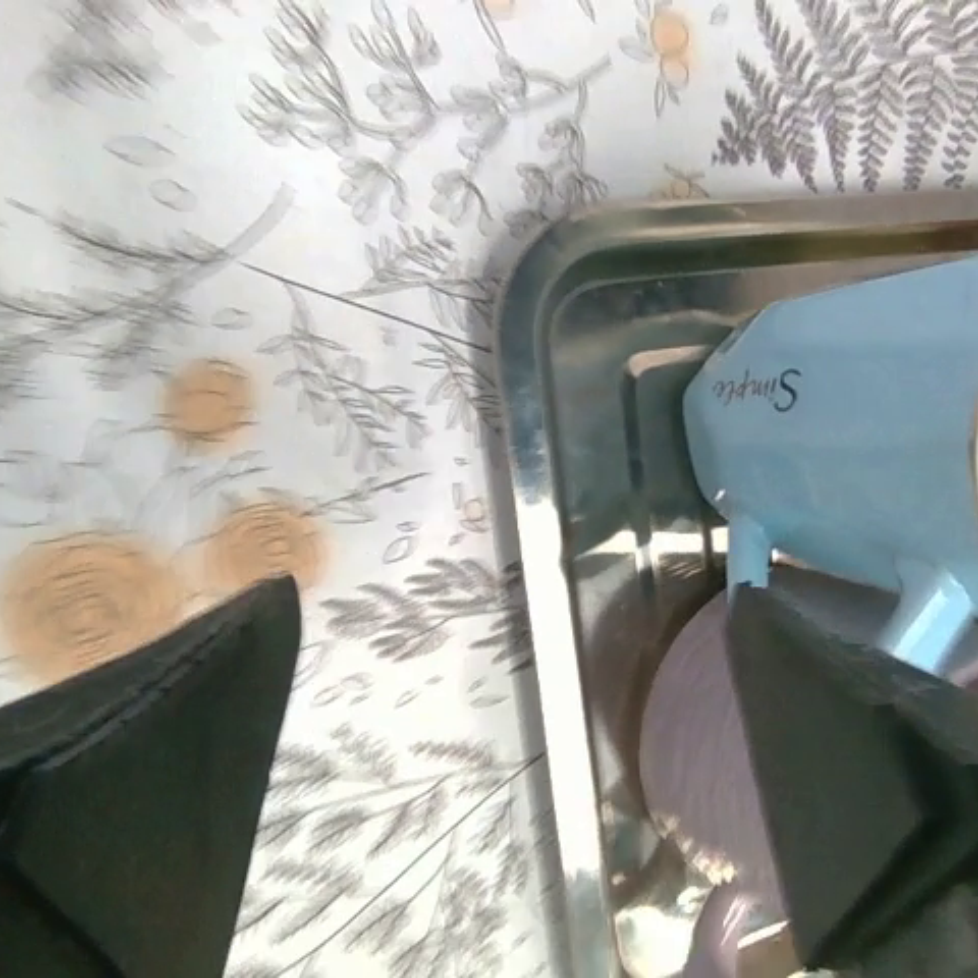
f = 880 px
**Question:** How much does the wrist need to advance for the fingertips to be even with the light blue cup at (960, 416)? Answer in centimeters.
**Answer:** 3.3cm

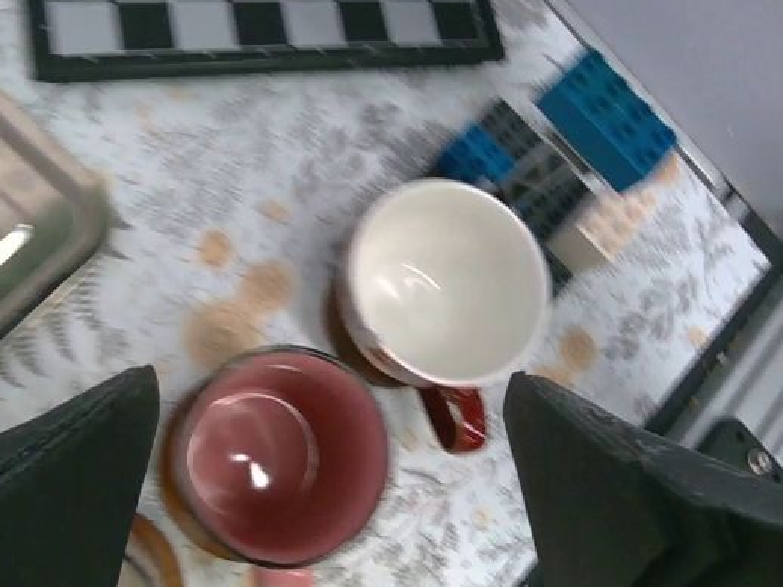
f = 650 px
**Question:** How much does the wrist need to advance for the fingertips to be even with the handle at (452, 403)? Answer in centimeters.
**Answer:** 9.8cm

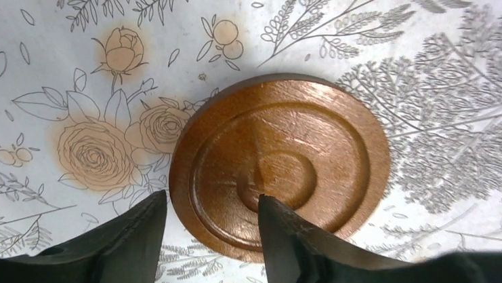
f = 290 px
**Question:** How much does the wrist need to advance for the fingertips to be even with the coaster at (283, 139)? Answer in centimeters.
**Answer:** 1.6cm

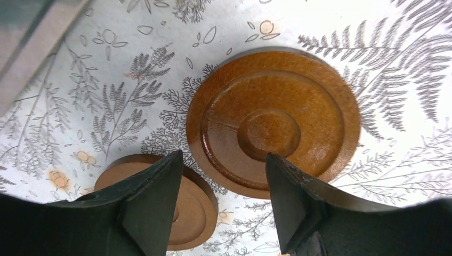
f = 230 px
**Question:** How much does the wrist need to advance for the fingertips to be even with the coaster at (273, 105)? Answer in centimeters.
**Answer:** 2.1cm

